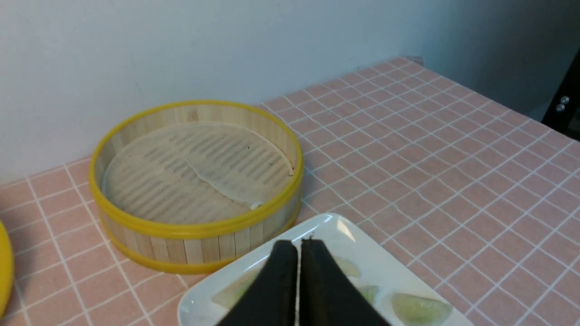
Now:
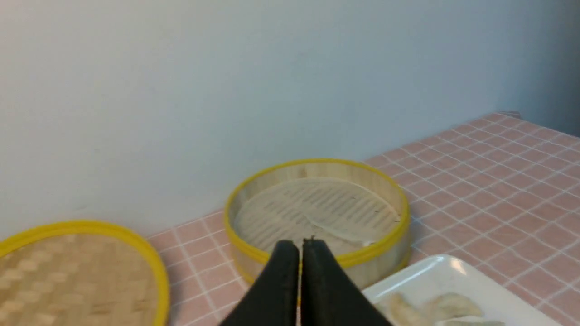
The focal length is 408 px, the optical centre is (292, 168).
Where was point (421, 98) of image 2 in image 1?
[327, 37]
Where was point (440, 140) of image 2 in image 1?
[343, 84]
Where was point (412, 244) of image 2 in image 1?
[302, 199]
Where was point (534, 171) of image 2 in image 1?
[426, 123]
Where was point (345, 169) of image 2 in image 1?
[239, 115]
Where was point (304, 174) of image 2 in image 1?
[196, 118]
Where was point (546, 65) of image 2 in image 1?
[452, 11]
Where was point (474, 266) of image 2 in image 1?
[357, 223]
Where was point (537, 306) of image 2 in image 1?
[409, 264]
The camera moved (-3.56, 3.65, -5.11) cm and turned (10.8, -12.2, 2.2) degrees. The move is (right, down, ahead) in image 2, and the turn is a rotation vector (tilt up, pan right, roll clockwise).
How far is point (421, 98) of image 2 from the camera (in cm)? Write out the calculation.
Same point in image 1: (327, 37)
Lens distortion: small
Without the rotation = (327, 37) rotated by (-10.8, 12.2, -2.2) degrees = (411, 112)
Shift in y = 112 - 98 = 14 px
Pixels from centre = 112 - 168 = -56 px
Depth = (focal length * move down - pixels from centre * move ahead) / shift = (408 * 3.65 - (-56) * (-5.11)) / 14 = (1489.2 - 286.16) / 14 = 1203.04 / 14 = 85.9 cm
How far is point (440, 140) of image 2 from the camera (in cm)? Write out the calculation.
Same point in image 1: (343, 84)
Lens distortion: small
Without the rotation = (343, 84) rotated by (-10.8, 12.2, -2.2) degrees = (431, 156)
Shift in y = 156 - 140 = 16 px
Pixels from centre = 156 - 168 = -12 px
Depth = (focal length * move down - pixels from centre * move ahead) / shift = (408 * 3.65 - (-12) * (-5.11)) / 16 = (1489.2 - 61.32) / 16 = 1427.88 / 16 = 89.2 cm
